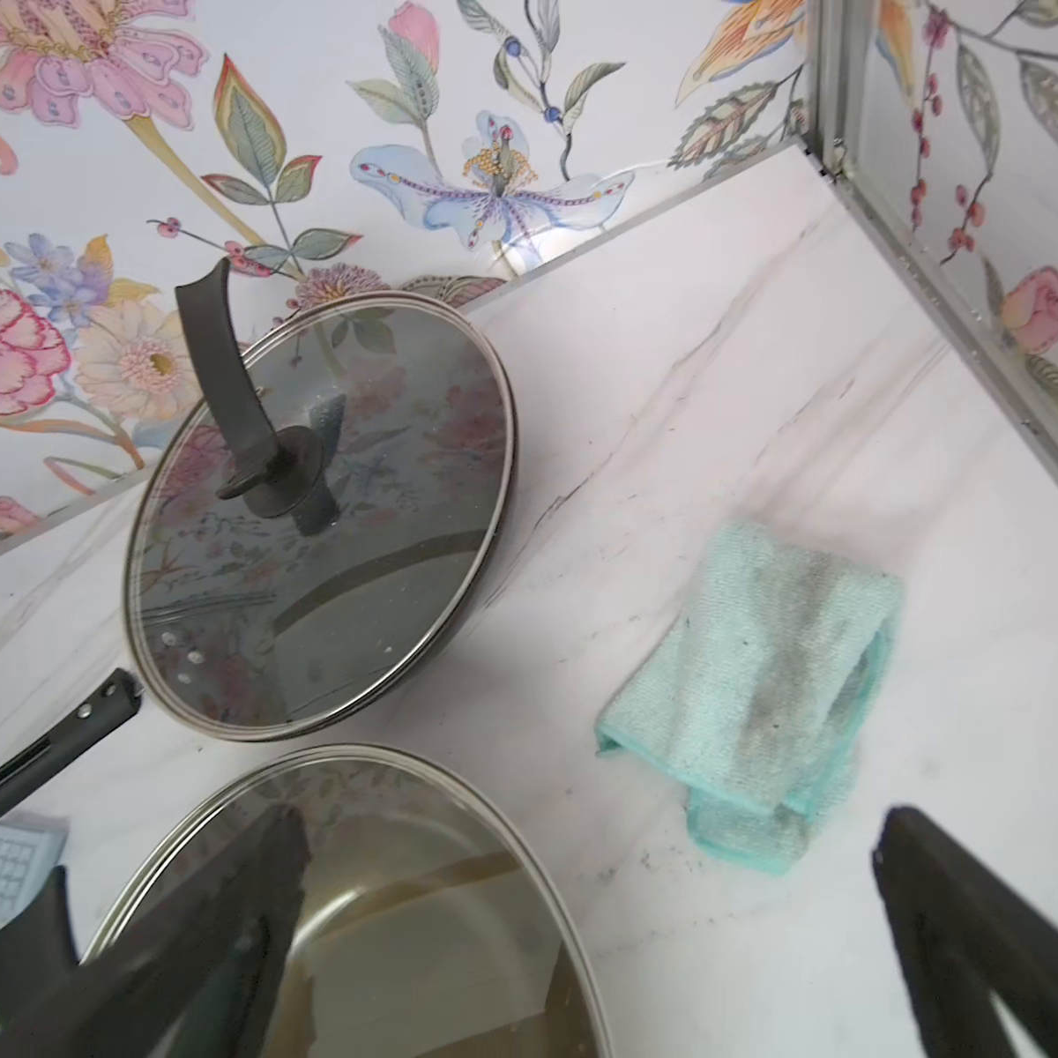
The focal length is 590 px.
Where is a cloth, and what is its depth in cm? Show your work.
Location: (761, 686)
Endpoints: (686, 808), (847, 560)
Size in pixels = √((847 - 686)² + (808 - 560)²) = 296 px
Real size ≈ 15.7 cm
Depth = focal length × real size / size in pixels = 590 × 15.7 / 296 = 31.3 cm
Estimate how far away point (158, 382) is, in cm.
57.1
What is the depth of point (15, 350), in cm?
50.9
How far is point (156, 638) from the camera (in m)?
0.397
